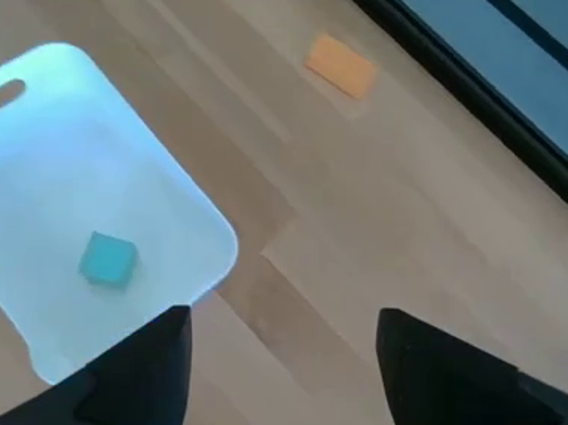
**Question:** Please report the distance between the lens and the teal block near (x=109, y=259). No need to be exact.
**Answer:** 33 cm

**Question:** Tell me if the teal block near (x=109, y=259) is wider than 5 cm.
**Answer:** No

**Question:** How long is the orange block near (x=333, y=61), as best you can tell? No need to be exact.
**Answer:** 6 cm

**Question:** Find the distance between the teal block near (x=109, y=259) and the orange block near (x=333, y=61). No need to be exact.
**Answer:** 27 cm

